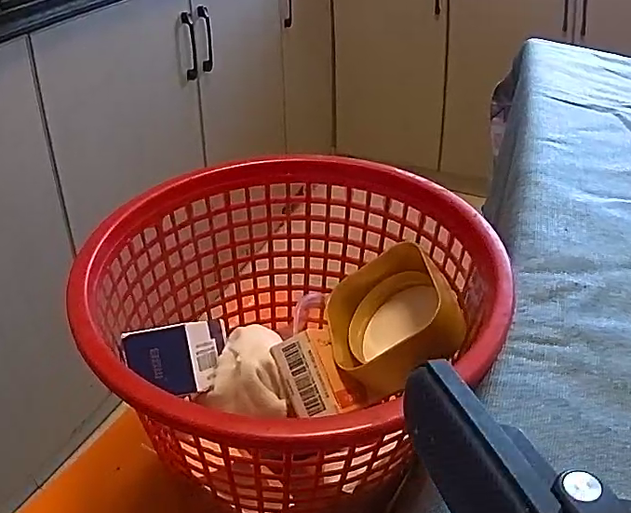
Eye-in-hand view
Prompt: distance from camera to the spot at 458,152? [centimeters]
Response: roughly 171.3 cm

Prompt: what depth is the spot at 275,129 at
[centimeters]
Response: roughly 140.9 cm

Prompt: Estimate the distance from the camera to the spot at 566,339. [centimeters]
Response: roughly 22.5 cm

